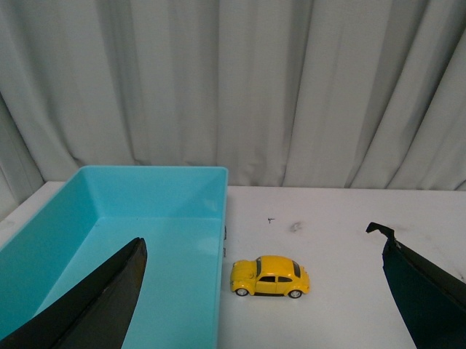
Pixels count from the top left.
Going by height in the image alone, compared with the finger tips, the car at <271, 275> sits lower.
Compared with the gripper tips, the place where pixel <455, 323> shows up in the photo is lower.
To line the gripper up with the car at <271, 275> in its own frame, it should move 0.04 meters right and 0.22 meters down.
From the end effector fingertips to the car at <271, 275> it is 0.28 meters.
